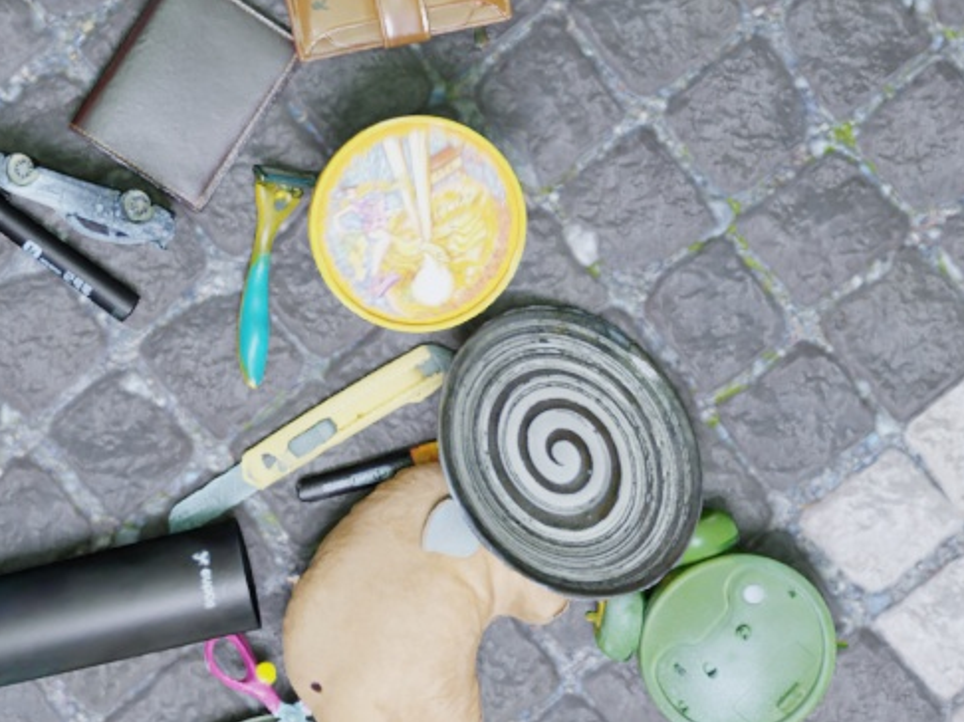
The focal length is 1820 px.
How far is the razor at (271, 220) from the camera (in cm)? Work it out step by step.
Opposite edges: (279, 166), (258, 386)
True size across the view ≈ 13.2 cm
Apparent size = √((279 − 258)² + (386 − 166)²) = 221 px
Depth = focal length × true size / apparent size = 1820 × 13.2 / 221 = 108.7 cm
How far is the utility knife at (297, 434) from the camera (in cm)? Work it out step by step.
Opposite edges: (168, 517), (450, 355)
True size across the view ≈ 19.8 cm
Apparent size = √((450 − 168)² + (517 − 355)²) = 325 px
Depth = focal length × true size / apparent size = 1820 × 19.8 / 325 = 110.9 cm
